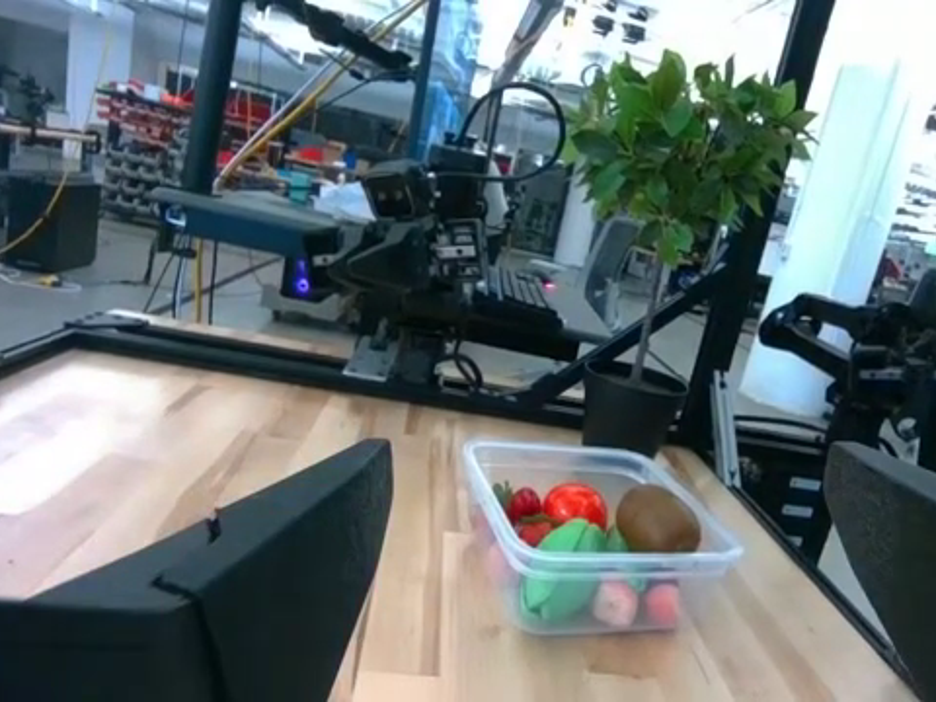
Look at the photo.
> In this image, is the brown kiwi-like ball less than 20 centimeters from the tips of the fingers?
no
